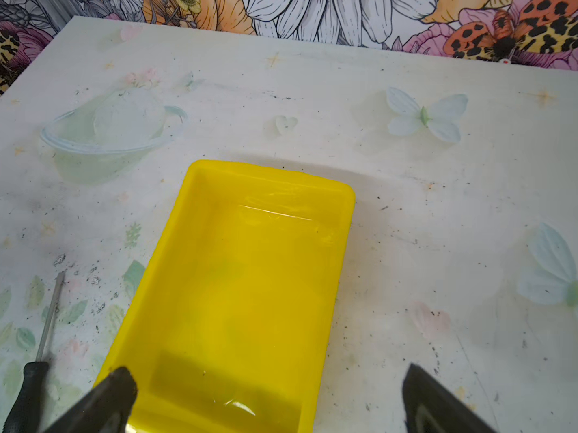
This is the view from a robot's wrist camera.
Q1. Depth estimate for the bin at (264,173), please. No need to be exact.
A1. Approximately 29 centimetres.

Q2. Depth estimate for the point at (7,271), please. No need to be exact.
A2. Approximately 34 centimetres.

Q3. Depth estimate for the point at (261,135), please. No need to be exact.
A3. Approximately 40 centimetres.

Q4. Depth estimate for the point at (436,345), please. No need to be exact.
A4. Approximately 27 centimetres.

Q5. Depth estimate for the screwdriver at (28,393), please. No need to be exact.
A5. Approximately 27 centimetres.

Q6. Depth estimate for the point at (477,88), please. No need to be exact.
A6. Approximately 39 centimetres.

